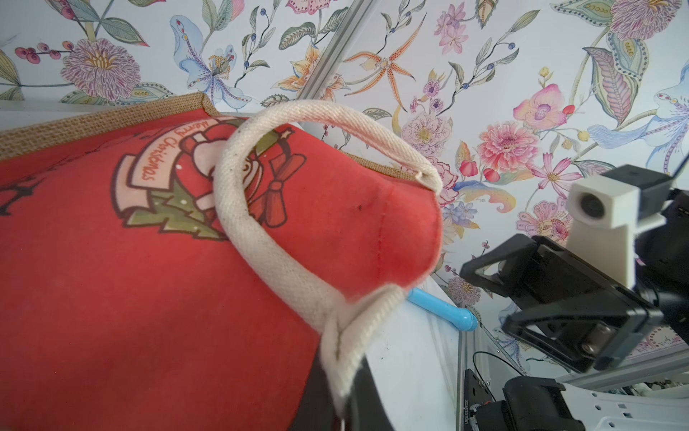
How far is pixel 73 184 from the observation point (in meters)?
0.12

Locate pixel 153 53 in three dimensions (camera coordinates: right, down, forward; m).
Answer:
(-0.302, -0.236, 0.386)

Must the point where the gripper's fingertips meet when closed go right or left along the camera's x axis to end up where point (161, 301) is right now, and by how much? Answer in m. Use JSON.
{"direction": "left", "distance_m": 0.071}

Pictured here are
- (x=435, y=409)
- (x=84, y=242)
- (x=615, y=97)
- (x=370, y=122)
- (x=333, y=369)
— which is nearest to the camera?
(x=333, y=369)

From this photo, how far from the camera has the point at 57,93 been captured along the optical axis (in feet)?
1.07

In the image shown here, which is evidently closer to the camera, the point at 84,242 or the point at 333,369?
the point at 333,369

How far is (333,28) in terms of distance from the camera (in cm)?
62.2

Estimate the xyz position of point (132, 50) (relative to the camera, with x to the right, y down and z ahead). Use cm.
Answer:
(-31.5, -22.6, 36.4)

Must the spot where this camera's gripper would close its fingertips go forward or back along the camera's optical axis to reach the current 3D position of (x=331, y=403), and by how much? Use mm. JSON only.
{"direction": "back", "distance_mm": 31}

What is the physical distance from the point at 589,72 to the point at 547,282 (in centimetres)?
50.4

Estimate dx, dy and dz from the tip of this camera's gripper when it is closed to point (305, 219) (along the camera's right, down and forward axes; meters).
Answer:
(-0.019, -0.046, 0.035)

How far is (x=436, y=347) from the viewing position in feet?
1.64

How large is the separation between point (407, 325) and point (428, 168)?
0.41 metres

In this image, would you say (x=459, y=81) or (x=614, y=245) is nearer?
(x=614, y=245)

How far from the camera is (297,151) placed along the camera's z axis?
157 millimetres

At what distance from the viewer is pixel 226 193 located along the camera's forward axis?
5.03 inches

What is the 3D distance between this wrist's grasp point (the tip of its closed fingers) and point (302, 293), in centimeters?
2.5

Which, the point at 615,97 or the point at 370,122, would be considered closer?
the point at 370,122

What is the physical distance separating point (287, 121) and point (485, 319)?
77.9 cm

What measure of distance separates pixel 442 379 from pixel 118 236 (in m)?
0.54

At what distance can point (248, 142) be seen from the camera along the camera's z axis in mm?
147

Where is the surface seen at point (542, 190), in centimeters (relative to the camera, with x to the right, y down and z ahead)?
(46.8, -4.3, 56.1)

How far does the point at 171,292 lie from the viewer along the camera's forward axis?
0.10 metres

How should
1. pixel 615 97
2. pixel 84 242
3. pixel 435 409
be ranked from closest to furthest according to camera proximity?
pixel 84 242
pixel 435 409
pixel 615 97

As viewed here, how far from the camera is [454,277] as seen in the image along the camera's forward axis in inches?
27.53

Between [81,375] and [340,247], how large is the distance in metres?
0.10

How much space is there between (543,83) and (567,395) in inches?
21.26
